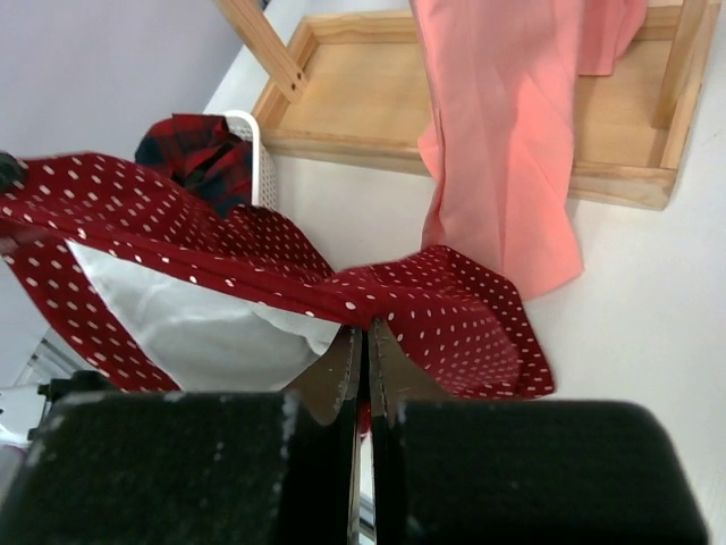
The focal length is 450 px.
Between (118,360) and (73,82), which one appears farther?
(73,82)

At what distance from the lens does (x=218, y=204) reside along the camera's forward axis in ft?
2.02

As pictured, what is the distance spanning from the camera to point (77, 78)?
679 mm

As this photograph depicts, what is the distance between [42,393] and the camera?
0.47m

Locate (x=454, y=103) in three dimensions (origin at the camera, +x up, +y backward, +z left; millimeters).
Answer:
(137, -337, -65)

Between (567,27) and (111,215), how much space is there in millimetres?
417

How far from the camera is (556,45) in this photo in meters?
0.41

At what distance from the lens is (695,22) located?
0.36 metres

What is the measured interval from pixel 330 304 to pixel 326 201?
0.49m

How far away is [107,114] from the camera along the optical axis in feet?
2.39

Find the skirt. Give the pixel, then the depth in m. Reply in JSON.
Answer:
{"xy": [170, 227], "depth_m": 0.284}

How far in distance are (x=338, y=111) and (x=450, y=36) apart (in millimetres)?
392

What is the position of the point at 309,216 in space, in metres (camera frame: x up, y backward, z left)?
(0.094, -0.623, 0.085)

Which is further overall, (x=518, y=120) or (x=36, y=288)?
(x=518, y=120)

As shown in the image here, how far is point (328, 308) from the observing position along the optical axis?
0.15 m

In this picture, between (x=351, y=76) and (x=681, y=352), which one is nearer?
(x=681, y=352)

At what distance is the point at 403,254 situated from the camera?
548 millimetres

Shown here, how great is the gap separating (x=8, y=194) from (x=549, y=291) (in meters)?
0.44
